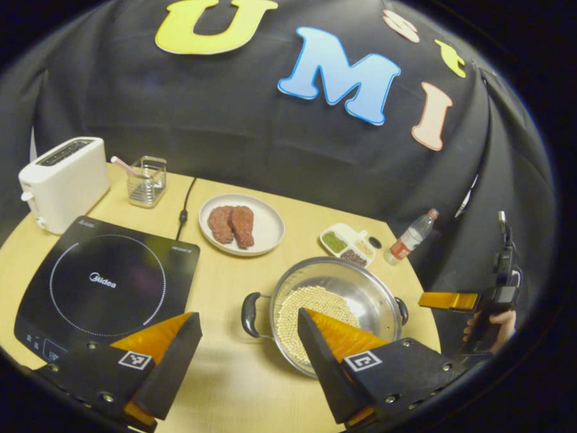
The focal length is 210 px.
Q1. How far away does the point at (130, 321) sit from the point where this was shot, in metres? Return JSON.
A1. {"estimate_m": 0.172}

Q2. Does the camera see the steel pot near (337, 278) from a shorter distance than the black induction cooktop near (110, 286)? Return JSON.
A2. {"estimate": false}

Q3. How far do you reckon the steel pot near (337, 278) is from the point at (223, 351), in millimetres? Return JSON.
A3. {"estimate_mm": 264}

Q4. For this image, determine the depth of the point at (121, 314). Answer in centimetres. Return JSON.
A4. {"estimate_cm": 17.1}

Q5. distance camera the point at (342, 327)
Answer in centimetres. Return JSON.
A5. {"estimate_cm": 10.8}

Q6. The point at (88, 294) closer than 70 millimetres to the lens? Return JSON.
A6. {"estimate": false}

